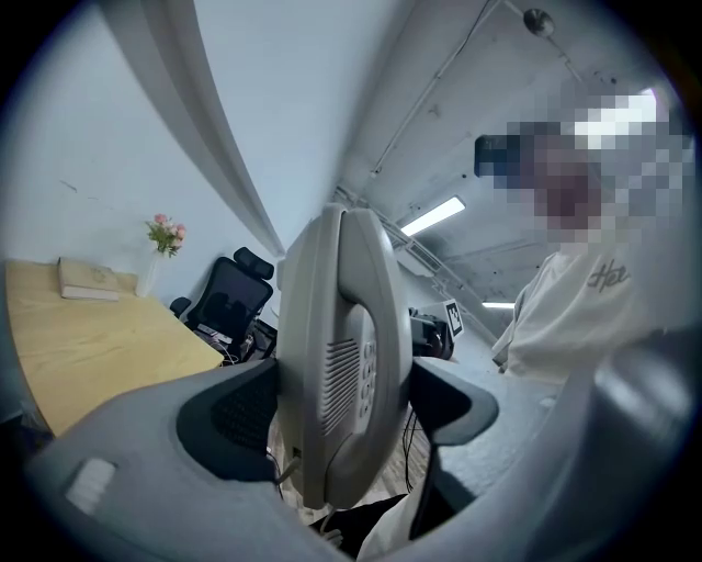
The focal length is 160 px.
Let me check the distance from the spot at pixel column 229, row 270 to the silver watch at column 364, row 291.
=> Silver watch not visible
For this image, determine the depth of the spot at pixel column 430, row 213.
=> 2.16 meters
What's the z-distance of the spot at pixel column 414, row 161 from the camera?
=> 1.96 meters
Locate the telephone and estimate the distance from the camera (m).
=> column 341, row 351, 0.10 meters
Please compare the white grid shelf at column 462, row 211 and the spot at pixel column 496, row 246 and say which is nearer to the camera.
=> Not in view
